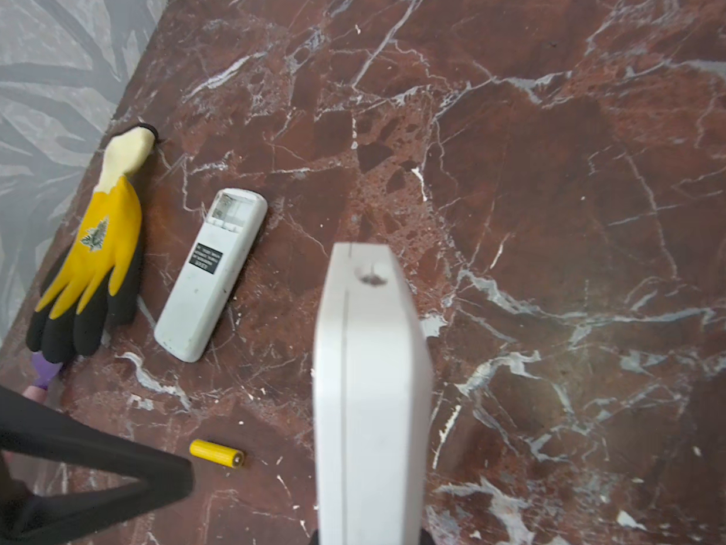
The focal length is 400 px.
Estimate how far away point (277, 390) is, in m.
0.264
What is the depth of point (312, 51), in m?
0.356
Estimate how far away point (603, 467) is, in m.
0.166
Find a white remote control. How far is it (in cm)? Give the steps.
Pixel: (221, 247)
Opposite edges: (172, 353), (247, 191)
Apparent size = √((247 - 172)² + (353 - 191)²) = 179 px
True size ≈ 13.3 cm
Depth = focal length × true size / apparent size = 400 × 13.3 / 179 = 29.7 cm
